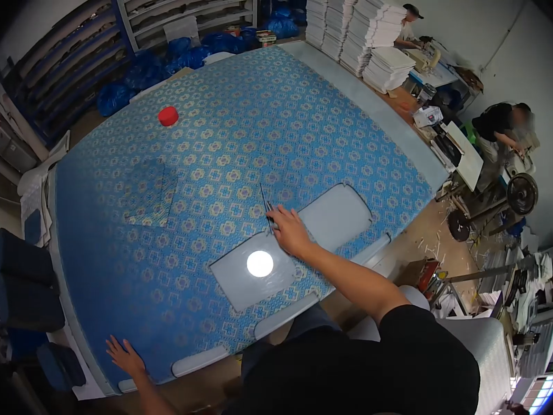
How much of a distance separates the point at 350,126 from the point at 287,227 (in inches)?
20.45

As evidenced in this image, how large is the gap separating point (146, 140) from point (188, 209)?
398mm

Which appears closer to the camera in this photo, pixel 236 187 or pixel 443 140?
pixel 236 187

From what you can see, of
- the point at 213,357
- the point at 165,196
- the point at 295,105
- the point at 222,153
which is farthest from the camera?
the point at 295,105

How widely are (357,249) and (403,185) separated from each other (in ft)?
1.059

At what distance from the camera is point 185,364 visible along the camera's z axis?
1.551 feet

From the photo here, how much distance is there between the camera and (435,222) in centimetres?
153.5

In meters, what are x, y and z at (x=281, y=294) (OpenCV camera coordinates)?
(0.013, 0.242, 0.558)

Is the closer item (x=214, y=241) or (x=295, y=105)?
(x=214, y=241)

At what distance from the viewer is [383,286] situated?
1.283 feet

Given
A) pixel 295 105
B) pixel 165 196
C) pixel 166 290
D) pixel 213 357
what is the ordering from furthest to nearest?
pixel 295 105, pixel 165 196, pixel 166 290, pixel 213 357

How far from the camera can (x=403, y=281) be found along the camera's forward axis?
3.996ft

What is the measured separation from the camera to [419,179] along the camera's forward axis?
70.2cm

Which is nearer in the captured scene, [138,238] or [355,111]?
[138,238]

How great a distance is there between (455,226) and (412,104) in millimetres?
1369

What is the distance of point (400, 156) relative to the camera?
73.9 centimetres

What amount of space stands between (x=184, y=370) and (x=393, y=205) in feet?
2.906

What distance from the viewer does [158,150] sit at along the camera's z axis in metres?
0.714

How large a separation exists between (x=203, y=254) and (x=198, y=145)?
0.396 meters

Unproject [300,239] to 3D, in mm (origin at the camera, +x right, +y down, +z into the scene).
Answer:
(61, 80, 529)

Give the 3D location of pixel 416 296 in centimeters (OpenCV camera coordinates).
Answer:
(87.0, 56.2, 102.9)

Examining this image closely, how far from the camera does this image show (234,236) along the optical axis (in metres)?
0.616

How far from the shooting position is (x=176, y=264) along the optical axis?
57.8 centimetres
